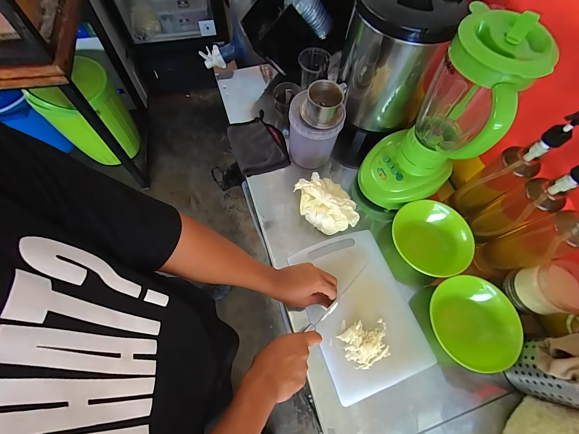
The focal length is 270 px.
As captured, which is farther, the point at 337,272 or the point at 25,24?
the point at 25,24

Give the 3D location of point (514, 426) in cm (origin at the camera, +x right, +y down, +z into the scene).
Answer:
(39.5, 36.8, 48.2)

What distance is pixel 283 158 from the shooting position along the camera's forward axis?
703 millimetres

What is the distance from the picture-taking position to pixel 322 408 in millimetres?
499

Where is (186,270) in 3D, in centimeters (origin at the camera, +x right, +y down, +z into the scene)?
(-15.0, 7.8, 39.7)

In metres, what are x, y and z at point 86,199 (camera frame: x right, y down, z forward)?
(-0.196, -0.017, 0.265)

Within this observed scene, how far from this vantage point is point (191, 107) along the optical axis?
173.4cm

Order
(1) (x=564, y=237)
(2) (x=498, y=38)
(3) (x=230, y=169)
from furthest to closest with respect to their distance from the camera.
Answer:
(3) (x=230, y=169)
(1) (x=564, y=237)
(2) (x=498, y=38)

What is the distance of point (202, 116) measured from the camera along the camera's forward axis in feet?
5.616

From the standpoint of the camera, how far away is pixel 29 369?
0.193 m

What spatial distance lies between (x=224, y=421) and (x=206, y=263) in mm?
207

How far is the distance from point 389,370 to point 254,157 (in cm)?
56.1

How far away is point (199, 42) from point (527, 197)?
67.23 inches

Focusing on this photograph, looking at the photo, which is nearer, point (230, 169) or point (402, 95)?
point (402, 95)

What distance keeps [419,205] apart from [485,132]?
24.0 centimetres

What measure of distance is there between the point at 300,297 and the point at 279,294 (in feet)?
0.131

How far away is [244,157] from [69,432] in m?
0.597

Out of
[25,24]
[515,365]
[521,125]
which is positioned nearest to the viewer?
[515,365]

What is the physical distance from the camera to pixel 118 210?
297mm

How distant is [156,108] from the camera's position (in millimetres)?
1687

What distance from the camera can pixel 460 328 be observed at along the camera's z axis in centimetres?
54.4

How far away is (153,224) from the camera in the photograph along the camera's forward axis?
0.336m

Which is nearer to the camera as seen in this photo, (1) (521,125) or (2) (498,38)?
(2) (498,38)
